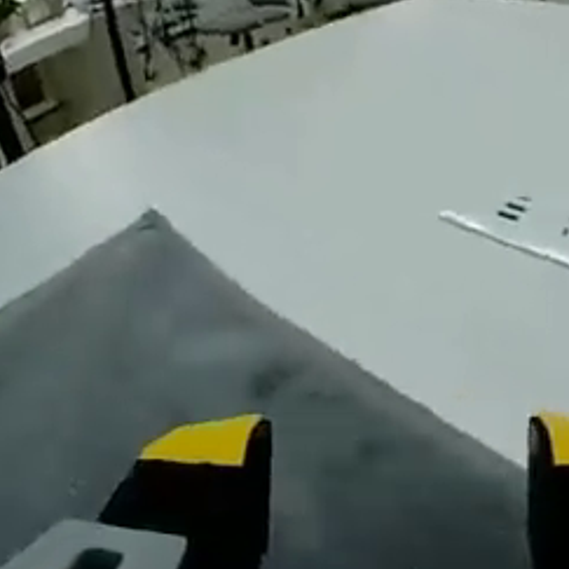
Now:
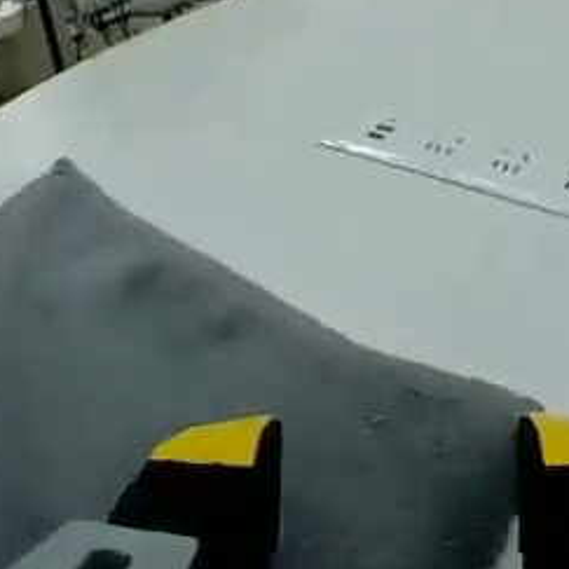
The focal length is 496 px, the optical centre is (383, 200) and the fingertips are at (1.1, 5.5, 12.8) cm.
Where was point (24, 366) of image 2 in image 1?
[94, 430]
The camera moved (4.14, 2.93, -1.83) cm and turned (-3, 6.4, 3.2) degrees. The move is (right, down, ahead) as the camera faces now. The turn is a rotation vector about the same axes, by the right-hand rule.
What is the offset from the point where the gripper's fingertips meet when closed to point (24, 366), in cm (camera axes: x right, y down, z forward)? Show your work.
In image 1: (94, 430)
Lens distortion: too large to triangulate
Depth ≈ 17.3 cm
Right of the camera ≈ -16.4 cm
Down from the camera ≈ 7.6 cm
Offset = (right, down, depth) - fingertips = (-16.4, 7.6, 17.3) - (1.1, 5.5, 12.8) = (-17.5, 2.1, 4.5) cm
Between the fingers? no
